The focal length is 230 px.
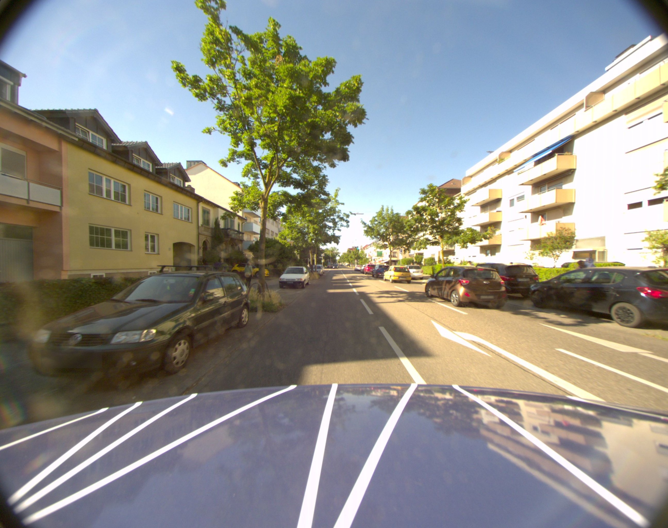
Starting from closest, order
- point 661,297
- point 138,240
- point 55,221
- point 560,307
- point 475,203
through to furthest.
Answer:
point 661,297 < point 560,307 < point 55,221 < point 138,240 < point 475,203

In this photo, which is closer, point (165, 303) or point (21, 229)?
point (165, 303)

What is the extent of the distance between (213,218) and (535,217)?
33083 millimetres

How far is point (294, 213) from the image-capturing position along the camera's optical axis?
1135cm

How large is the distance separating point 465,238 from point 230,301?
48.8ft

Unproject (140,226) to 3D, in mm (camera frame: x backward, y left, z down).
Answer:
(-16097, 13391, -2753)

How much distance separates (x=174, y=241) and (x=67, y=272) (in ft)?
26.1

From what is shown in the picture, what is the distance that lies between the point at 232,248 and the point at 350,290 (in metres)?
21.0

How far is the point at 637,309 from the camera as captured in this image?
553 centimetres

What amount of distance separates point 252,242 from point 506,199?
32.8m

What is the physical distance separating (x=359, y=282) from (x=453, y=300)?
12.1 m

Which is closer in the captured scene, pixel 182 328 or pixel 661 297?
pixel 182 328

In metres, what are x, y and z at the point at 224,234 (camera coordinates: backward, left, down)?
(-26.39, 12.43, -3.59)

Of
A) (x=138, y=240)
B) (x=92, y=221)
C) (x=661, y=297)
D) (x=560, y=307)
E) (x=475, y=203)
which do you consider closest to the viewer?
(x=661, y=297)

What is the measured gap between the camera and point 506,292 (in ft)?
24.6

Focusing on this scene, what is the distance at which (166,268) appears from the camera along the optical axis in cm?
1855

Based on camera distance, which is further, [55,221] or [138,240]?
[138,240]

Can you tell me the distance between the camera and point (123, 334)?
2.95 metres

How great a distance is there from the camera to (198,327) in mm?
3852

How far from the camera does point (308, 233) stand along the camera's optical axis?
76.8 feet

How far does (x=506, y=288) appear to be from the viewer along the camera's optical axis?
7458 mm

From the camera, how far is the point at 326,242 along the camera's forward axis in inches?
1060

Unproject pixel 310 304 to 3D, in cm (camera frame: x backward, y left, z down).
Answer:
(-993, 107, 159)
